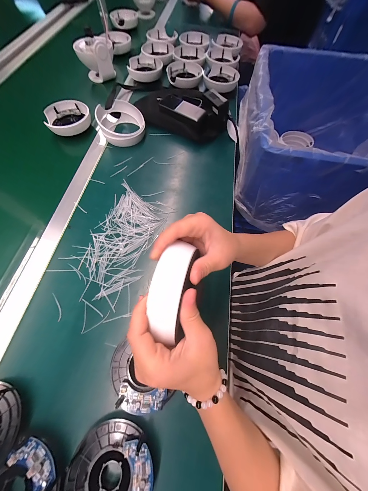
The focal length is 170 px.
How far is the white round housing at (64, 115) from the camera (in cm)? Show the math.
Opposite edges: (43, 121), (91, 121)
Real size ~ 13.3 cm
Size in pixels = 91 - 43 = 48 px
Distance = focal length * real size / size in pixels = 170 * 13.3 / 48 = 47.1 cm
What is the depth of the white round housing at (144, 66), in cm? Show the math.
Opposite edges: (127, 68), (162, 68)
Real size ~ 12.1 cm
Size in pixels = 162 - 127 = 35 px
Distance = focal length * real size / size in pixels = 170 * 12.1 / 35 = 58.8 cm
